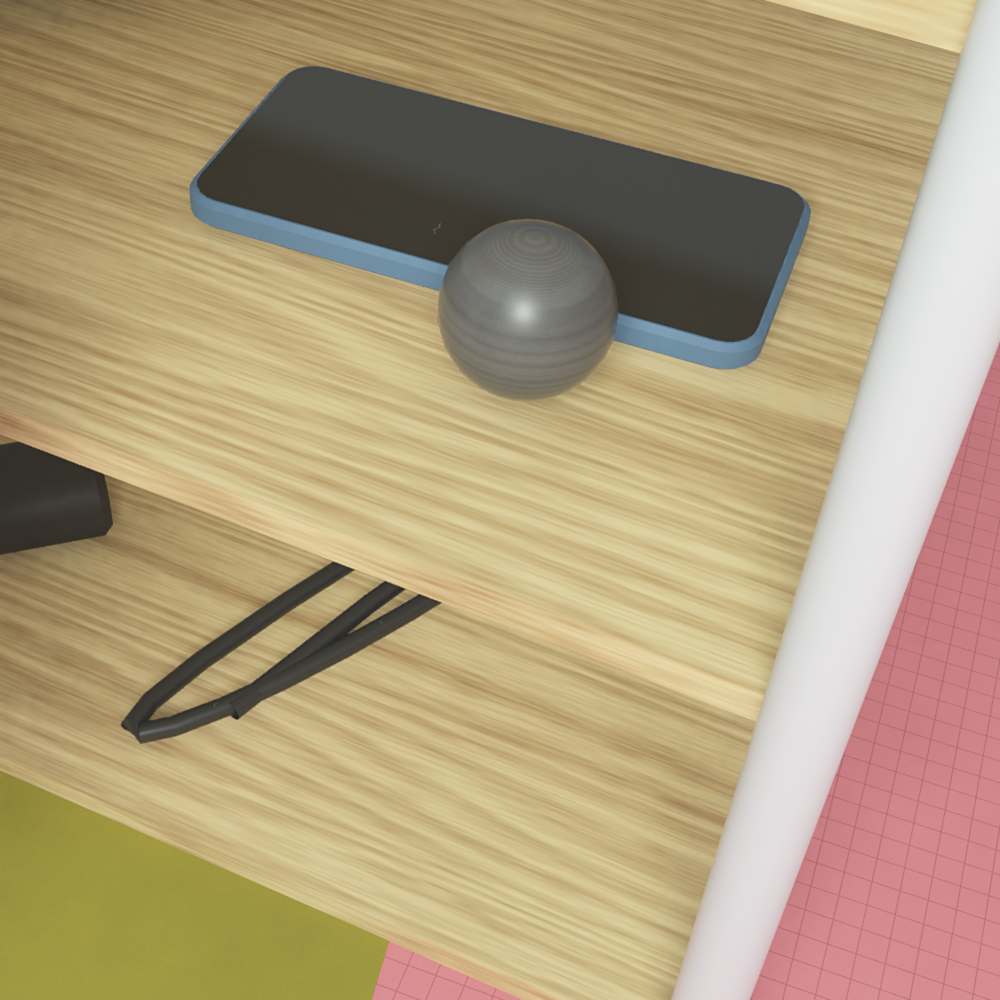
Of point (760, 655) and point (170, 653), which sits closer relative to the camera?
point (760, 655)

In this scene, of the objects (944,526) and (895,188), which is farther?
(944,526)

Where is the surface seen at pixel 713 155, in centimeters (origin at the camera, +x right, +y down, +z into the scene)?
(5.8, -9.3, 43.9)

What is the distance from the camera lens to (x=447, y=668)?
49.7 centimetres

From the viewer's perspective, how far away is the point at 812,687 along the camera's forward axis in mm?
292

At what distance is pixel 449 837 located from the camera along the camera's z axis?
455 mm

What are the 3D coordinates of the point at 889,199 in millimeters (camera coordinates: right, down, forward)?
(104, -80, 430)

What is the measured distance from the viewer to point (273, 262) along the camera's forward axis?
0.394 meters

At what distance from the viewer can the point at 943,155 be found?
0.711 ft

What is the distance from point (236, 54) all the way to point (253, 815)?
21.5 cm

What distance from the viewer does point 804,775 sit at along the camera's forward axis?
1.017 ft

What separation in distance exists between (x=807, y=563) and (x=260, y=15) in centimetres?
27.6

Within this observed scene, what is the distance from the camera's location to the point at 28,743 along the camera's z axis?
18.41 inches

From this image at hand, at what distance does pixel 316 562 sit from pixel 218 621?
0.127 feet

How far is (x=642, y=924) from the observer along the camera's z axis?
44.1cm

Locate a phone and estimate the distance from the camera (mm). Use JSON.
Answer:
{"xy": [489, 167], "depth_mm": 413}

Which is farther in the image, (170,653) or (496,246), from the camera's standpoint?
(170,653)

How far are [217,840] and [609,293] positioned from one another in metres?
0.201
